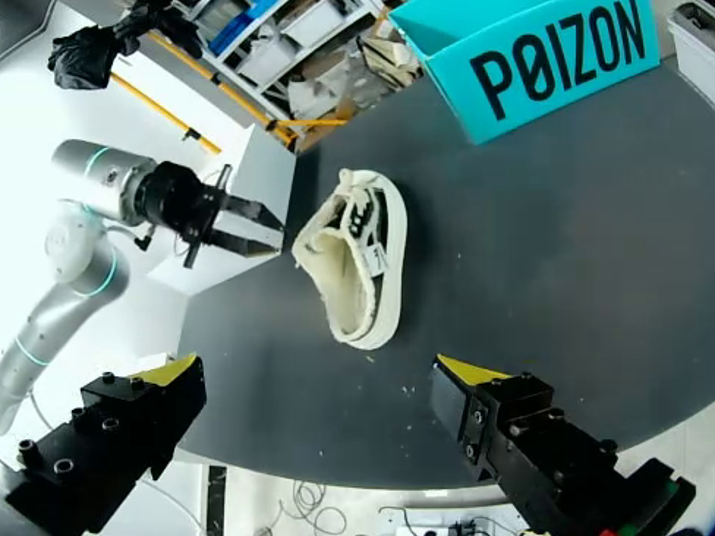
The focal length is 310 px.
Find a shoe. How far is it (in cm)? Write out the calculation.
Position in the image: (358, 300)
Endpoints: (293, 254), (402, 262)
Apparent span = sqrt((402 - 293)**2 + (262 - 254)**2) = 109 px
Physical span ~ 13.1 cm
Depth = focal length * physical span / apparent span = 310 * 13.1 / 109 = 37.3 cm
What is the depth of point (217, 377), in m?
0.55
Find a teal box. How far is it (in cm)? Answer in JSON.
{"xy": [520, 37], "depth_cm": 23.4}
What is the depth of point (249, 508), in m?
1.18
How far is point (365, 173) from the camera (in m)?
0.42
